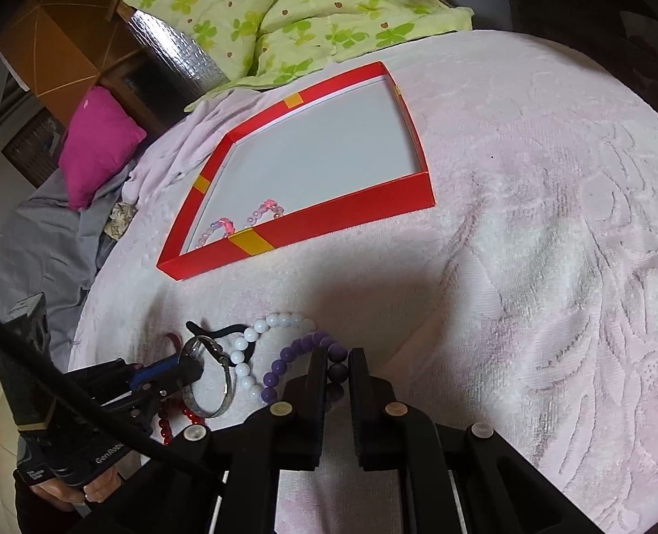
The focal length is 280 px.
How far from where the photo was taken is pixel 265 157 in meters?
0.31

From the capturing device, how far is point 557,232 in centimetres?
12.3

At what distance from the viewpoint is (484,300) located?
0.410ft

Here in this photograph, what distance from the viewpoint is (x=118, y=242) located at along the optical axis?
1.885 feet

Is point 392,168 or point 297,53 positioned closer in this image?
point 392,168

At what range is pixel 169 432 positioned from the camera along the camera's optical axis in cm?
17.8

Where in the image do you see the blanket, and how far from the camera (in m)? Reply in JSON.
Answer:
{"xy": [557, 235], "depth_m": 0.122}

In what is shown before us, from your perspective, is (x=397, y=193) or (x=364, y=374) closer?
(x=364, y=374)

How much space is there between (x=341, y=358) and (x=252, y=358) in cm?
7.8

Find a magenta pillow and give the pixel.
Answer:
(98, 144)

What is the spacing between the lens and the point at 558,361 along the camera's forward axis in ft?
0.30

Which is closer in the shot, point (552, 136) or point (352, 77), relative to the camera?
point (552, 136)

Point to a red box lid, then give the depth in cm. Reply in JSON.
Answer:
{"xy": [357, 217], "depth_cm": 18.3}

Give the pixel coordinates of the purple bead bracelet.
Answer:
(284,362)

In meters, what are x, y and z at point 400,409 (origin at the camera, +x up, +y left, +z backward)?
(-0.041, -0.021, -0.071)

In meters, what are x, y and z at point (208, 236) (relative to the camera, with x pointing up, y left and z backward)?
(0.034, 0.128, -0.276)

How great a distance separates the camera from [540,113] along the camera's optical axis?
175 mm

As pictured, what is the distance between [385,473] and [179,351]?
0.20 m

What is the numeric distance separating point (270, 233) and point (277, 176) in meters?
0.10

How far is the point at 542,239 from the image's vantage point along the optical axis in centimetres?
12.6

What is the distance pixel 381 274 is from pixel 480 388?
86 millimetres
